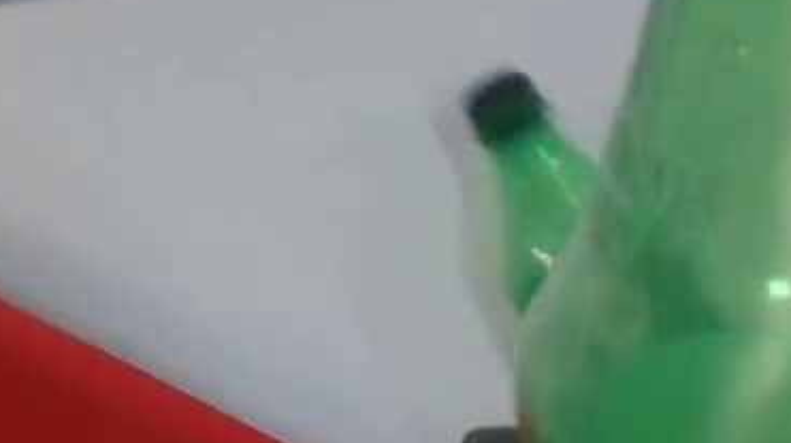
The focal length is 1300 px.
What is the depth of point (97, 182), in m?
0.510
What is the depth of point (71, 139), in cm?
52.0
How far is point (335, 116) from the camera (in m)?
0.533
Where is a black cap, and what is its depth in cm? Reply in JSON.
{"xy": [502, 103], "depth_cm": 48.5}
